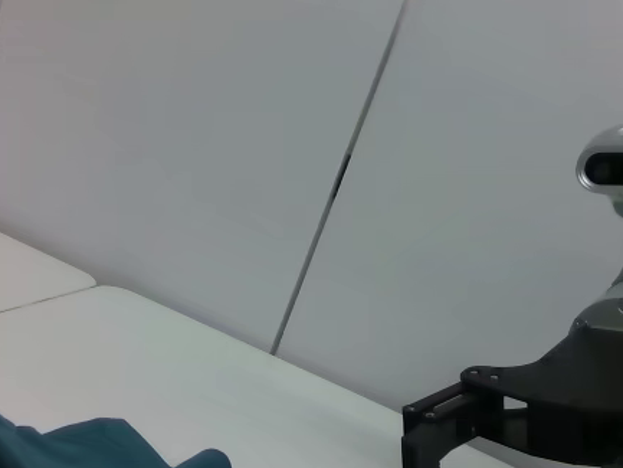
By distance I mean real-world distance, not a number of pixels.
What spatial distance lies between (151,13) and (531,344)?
0.47 metres

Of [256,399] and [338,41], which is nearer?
[256,399]

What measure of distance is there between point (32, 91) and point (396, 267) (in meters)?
0.40

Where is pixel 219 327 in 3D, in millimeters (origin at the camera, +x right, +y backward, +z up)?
(-91, -862, -93)

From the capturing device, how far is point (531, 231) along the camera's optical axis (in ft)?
2.60

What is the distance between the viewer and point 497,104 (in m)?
0.79

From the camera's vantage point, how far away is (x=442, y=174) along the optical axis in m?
0.80

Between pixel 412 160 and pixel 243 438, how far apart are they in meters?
0.31

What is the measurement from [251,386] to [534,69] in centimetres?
36.6

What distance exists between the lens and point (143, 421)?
0.60 m

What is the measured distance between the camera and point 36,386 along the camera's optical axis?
587 mm

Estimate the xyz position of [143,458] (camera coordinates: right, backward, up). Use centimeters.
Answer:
(-10.5, -53.6, -14.0)

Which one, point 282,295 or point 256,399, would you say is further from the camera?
point 282,295

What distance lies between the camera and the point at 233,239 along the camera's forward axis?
85.3cm

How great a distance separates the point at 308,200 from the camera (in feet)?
2.73

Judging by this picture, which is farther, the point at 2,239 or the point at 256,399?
the point at 2,239

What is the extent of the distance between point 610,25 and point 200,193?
1.292 feet

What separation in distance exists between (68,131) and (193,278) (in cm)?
19.4

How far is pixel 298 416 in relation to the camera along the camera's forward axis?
70.9 centimetres

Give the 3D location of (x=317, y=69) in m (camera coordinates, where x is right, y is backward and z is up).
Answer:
(0.005, -0.819, 0.151)

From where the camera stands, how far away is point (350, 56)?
812 mm
